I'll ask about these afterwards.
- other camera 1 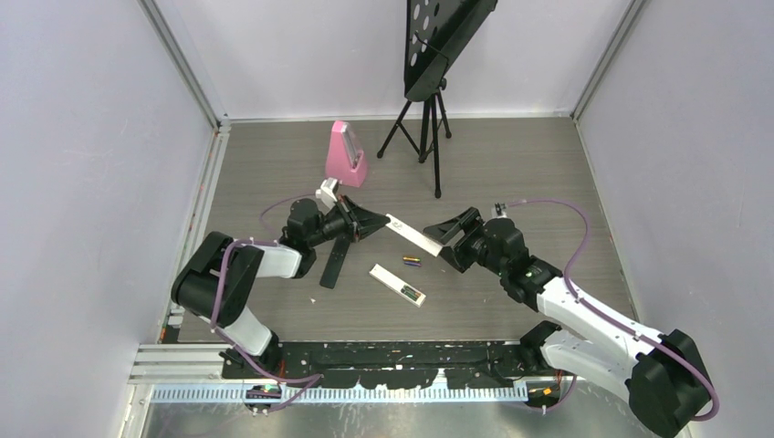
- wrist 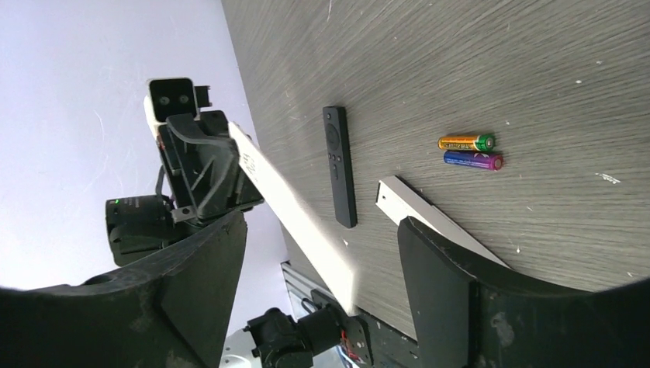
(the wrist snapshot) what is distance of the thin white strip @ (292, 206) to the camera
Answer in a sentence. The camera is separated from the thin white strip @ (292, 206) by 6.6 in.
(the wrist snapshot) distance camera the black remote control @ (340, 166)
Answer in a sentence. The depth of the black remote control @ (340, 166) is 15.7 in.
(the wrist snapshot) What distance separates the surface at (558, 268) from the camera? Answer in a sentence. The distance between the lens and the surface at (558, 268) is 7.9 in.
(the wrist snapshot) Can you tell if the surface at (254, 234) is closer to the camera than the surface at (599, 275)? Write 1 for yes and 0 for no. 0
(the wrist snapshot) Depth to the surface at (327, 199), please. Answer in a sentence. The distance between the camera and the surface at (327, 199) comes out to 19.2 in.
